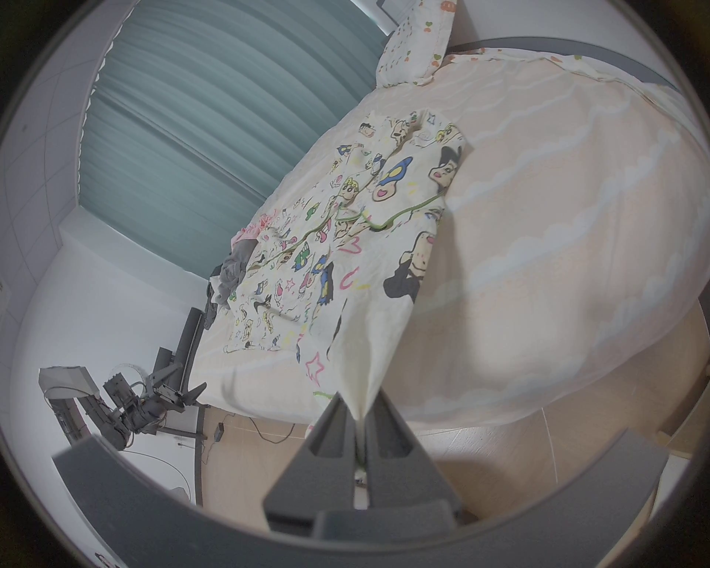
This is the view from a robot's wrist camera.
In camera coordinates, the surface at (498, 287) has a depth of 10.4 cm.
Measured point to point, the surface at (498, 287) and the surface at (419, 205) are 9.3 cm apart.
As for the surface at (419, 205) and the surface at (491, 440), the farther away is the surface at (491, 440).
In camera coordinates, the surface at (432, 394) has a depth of 11.2 cm.
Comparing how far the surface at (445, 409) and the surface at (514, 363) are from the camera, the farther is the surface at (445, 409).
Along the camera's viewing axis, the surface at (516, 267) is 9.9 cm out.
